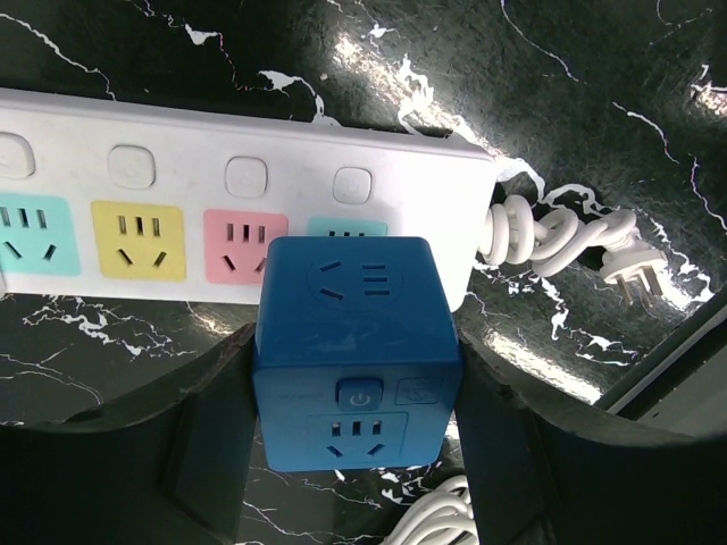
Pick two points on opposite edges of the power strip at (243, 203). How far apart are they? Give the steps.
Real size: about 7.8 cm
Endpoints: (239, 302), (248, 118)
Apparent size = sqrt((248 - 239)^2 + (302 - 118)^2) = 184 px
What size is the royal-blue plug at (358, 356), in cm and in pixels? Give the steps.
Real size: about 7.7 cm
Endpoints: (358, 237), (358, 468)
Apparent size = 468 - 237 = 231 px
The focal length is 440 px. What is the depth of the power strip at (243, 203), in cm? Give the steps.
Depth = focal length * real size / apparent size = 440 * 7.8 / 184 = 18.7 cm
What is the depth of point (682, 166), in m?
0.228
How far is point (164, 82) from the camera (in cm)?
17.9
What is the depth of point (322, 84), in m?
0.187
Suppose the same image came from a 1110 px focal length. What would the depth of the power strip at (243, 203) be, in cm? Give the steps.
Depth = focal length * real size / apparent size = 1110 * 7.8 / 184 = 47.1 cm
